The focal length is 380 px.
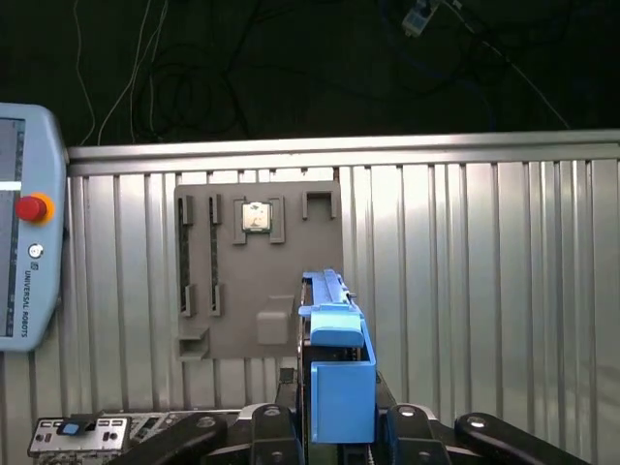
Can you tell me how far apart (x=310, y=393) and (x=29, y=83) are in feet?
5.514

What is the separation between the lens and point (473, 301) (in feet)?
1.587

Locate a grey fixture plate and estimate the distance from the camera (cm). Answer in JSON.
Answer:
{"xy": [257, 272], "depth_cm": 47.8}

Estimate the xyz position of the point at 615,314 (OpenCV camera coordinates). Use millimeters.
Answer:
(390, 98, 483)

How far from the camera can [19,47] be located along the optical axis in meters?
1.343

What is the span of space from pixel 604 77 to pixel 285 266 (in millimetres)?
1467

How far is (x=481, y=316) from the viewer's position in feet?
1.587

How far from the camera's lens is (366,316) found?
1.590ft

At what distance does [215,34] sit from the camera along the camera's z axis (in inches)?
51.98

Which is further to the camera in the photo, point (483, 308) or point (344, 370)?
point (483, 308)

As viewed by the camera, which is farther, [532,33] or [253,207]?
[532,33]

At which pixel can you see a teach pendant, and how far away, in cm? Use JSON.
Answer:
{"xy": [24, 252], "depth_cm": 45.1}

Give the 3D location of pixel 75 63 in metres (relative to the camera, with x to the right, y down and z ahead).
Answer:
(-0.831, -0.616, 1.339)

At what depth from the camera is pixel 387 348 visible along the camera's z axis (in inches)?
19.09

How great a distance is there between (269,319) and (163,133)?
46.55 inches

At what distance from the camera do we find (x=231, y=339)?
0.480m

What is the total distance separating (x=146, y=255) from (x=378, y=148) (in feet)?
1.061

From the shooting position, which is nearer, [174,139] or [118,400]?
[118,400]

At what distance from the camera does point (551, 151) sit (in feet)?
1.575

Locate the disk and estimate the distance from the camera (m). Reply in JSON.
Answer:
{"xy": [336, 361], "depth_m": 0.120}
